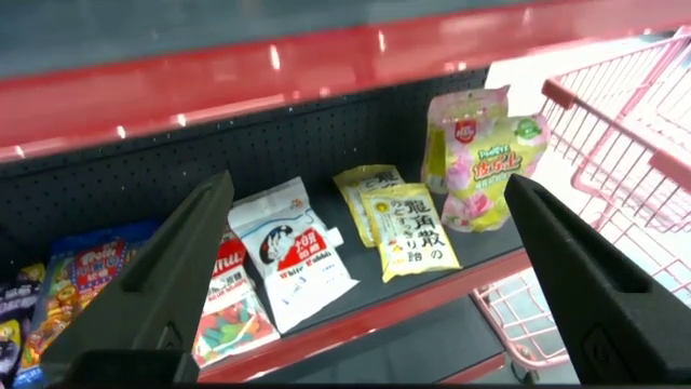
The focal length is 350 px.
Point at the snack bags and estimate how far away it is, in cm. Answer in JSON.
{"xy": [410, 226], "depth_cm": 60.9}
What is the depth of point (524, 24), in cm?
27.0
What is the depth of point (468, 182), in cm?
56.8
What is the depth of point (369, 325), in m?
0.55
